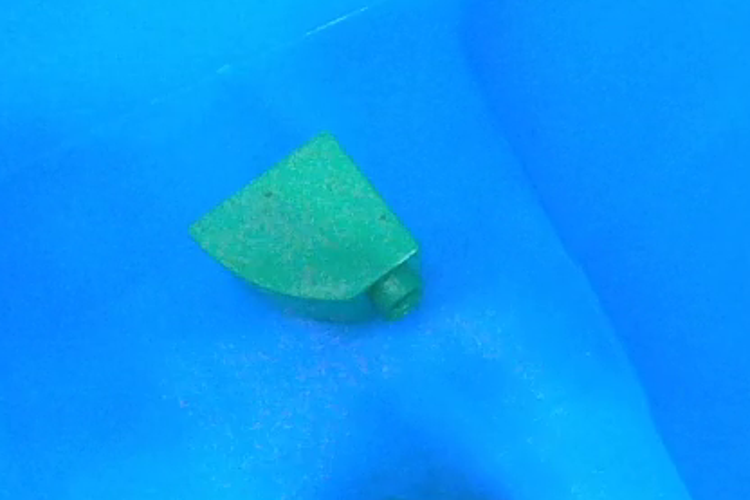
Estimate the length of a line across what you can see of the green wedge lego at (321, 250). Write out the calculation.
Actual span ~ 2.6 cm
Endpoints: (268, 293), (384, 201)
Span in the image = sqrt((384 - 268)**2 + (293 - 201)**2) = 148 px
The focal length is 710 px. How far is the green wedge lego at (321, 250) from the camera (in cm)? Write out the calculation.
Distance = focal length * actual span / span in the image = 710 * 2.6 / 148 = 12.5 cm
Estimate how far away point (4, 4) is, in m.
0.114
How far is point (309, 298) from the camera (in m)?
0.127
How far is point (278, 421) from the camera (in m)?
0.153
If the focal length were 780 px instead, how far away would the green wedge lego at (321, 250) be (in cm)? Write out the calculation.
Distance = focal length * actual span / span in the image = 780 * 2.6 / 148 = 13.7 cm
